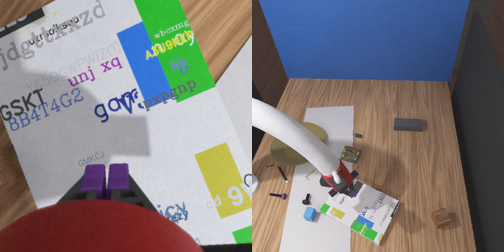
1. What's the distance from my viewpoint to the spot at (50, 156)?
21.6 centimeters
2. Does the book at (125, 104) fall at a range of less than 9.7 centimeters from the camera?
no
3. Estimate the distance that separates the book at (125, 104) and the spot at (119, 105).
0.4 centimeters
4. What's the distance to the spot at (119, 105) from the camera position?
20.7 centimeters
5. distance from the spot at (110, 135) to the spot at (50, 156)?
4.5 centimeters
